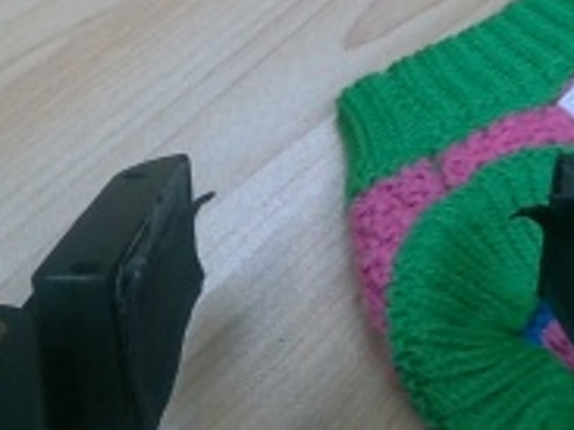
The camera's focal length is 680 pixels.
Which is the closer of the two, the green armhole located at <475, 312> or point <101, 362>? Point <101, 362>
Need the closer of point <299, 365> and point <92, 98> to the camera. Point <299, 365>
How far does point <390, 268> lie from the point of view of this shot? Approximately 11.8 cm
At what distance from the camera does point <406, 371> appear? Approximately 11.1 cm
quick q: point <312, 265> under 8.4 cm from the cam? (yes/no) No
